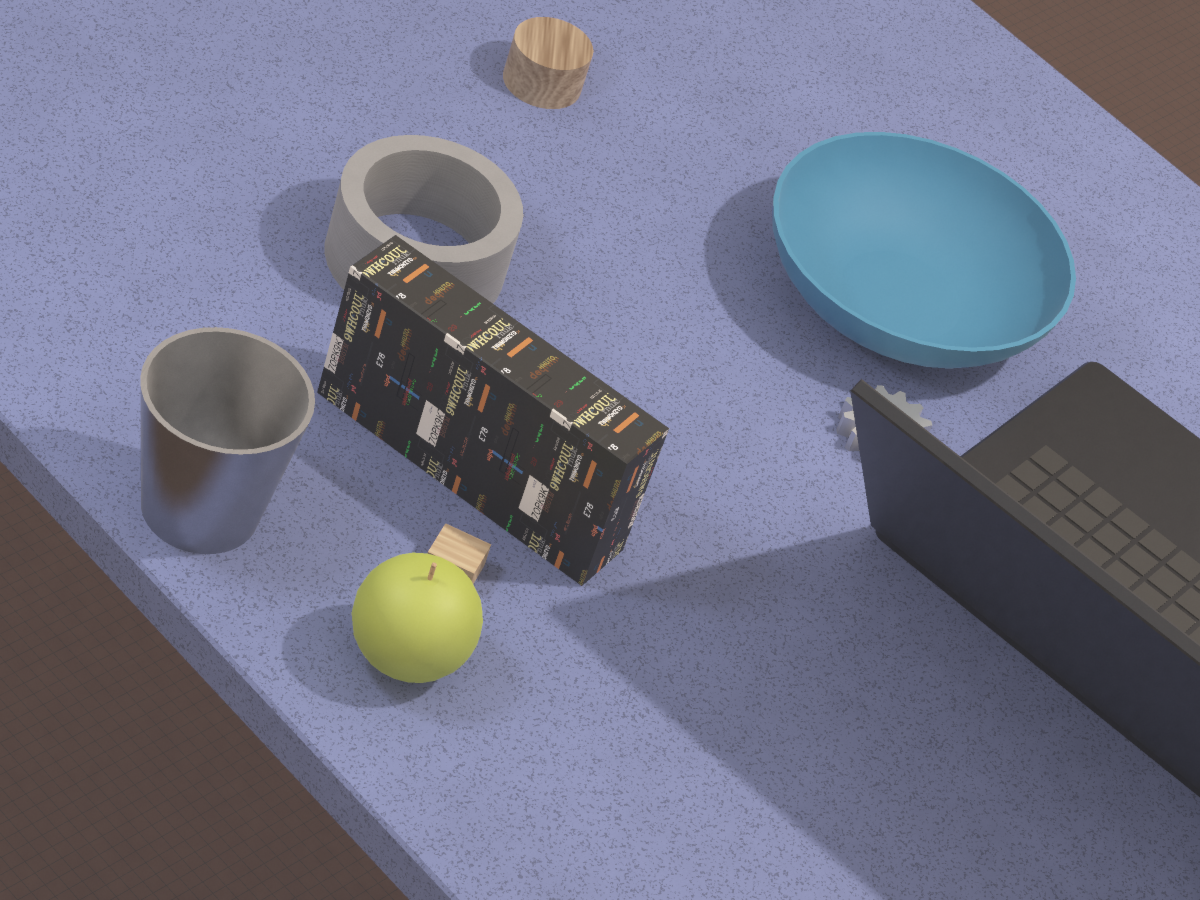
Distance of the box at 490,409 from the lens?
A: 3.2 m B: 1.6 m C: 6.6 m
B
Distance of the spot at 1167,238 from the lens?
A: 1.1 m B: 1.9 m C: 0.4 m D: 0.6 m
B
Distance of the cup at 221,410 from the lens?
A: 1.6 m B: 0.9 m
A
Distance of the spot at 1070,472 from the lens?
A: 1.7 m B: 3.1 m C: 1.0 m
A
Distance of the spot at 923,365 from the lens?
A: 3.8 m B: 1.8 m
B
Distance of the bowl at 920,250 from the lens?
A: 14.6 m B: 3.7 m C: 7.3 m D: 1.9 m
D
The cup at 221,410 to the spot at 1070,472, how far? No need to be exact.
0.5 m
